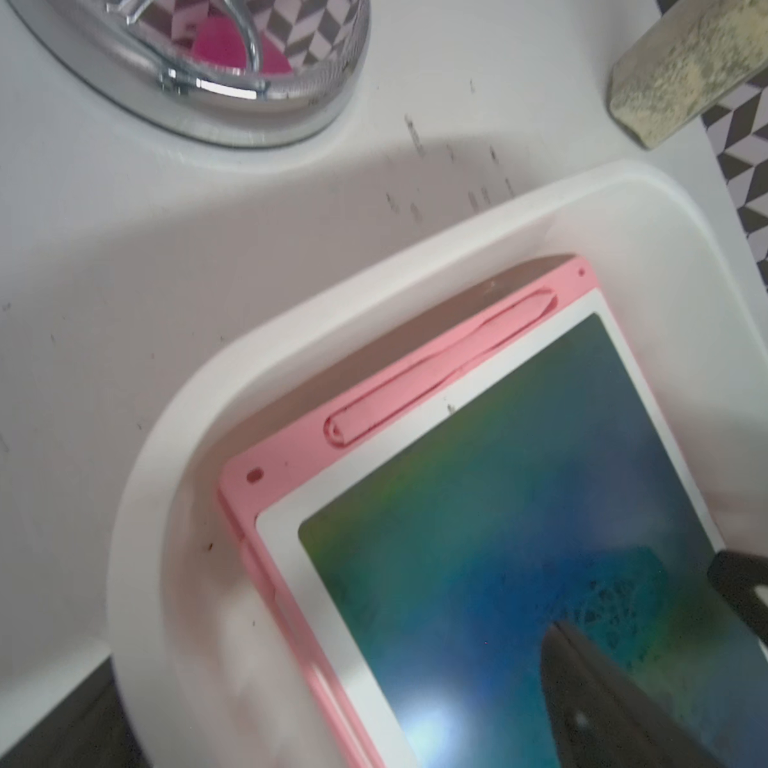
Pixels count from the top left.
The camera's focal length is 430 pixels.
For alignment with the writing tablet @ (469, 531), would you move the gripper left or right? right
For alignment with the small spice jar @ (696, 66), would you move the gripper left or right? right
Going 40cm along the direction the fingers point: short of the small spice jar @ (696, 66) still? no
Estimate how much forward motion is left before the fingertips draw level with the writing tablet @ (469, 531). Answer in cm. 4.6cm
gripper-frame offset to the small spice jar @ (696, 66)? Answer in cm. right: 24.6cm / up: 14.7cm / forward: 28.6cm
